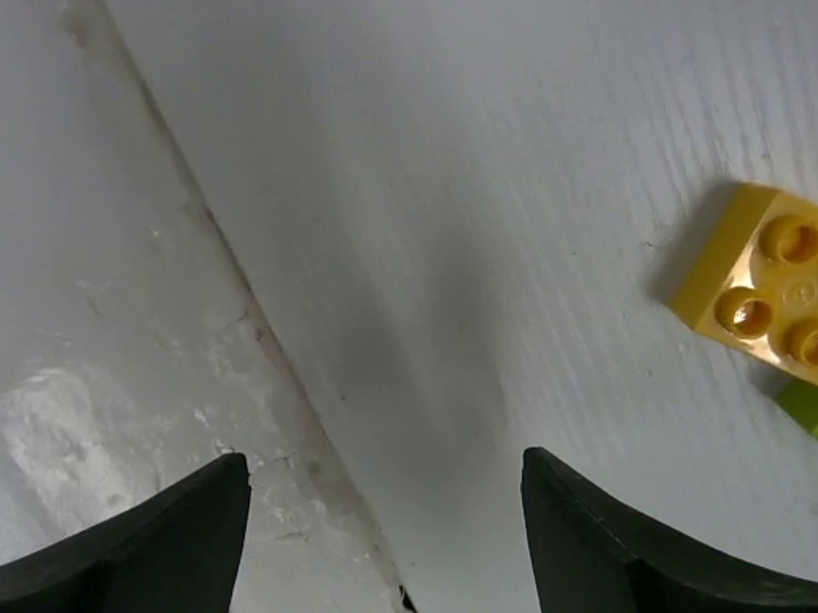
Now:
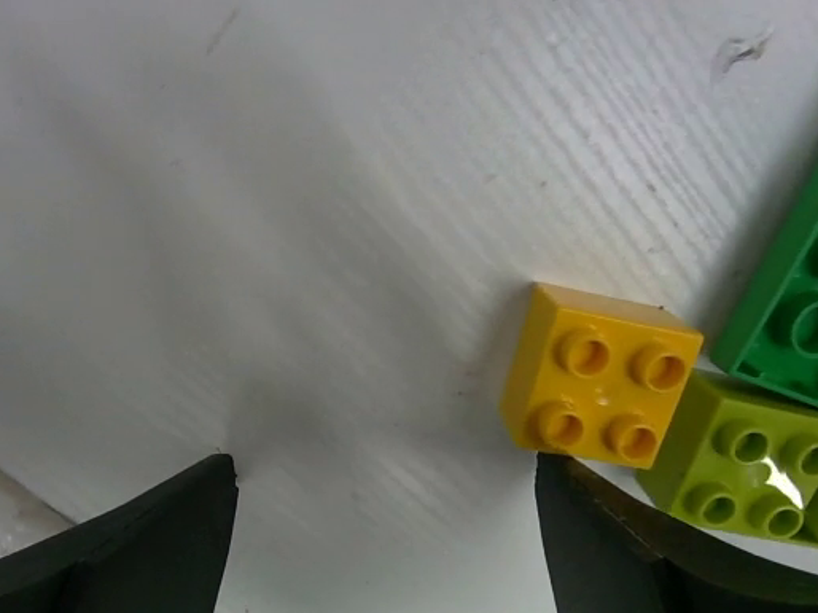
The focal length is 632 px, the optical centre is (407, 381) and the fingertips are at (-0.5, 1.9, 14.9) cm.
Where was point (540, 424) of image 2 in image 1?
[727, 310]
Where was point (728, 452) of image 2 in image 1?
out of view
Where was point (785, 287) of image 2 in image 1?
out of view
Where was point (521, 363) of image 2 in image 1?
[718, 247]
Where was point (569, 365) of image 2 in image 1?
[776, 249]
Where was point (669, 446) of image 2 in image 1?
out of view
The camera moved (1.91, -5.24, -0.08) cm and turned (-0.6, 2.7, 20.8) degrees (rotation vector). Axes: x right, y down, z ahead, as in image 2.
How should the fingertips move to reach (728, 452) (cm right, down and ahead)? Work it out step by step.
In image 1: out of view, so can't triangulate
Depth by eye: about 13.1 cm
Right of the camera = (x - centre x) * depth / focal length = (728 - 407) * 13.1 / 632 = 6.7 cm
Down from the camera = (y - centre y) * depth / focal length = (452 - 381) * 13.1 / 632 = 1.5 cm
Offset = (right, down, depth) - fingertips = (6.7, 1.5, 13.1) - (-0.5, 1.9, 14.9) = (7.2, -0.4, -1.8) cm
Would the fingertips close on that exact spot? no
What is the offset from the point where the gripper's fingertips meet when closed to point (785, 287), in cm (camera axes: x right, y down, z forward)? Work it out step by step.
In image 1: out of view, so can't triangulate
Depth by eye: about 13.2 cm
Right of the camera = (x - centre x) * depth / focal length = (785 - 407) * 13.2 / 632 = 7.9 cm
Down from the camera = (y - centre y) * depth / focal length = (287 - 381) * 13.2 / 632 = -2.0 cm
Offset = (right, down, depth) - fingertips = (7.9, -2.0, 13.2) - (-0.5, 1.9, 14.9) = (8.4, -3.9, -1.7) cm
Would the fingertips close on that exact spot? no
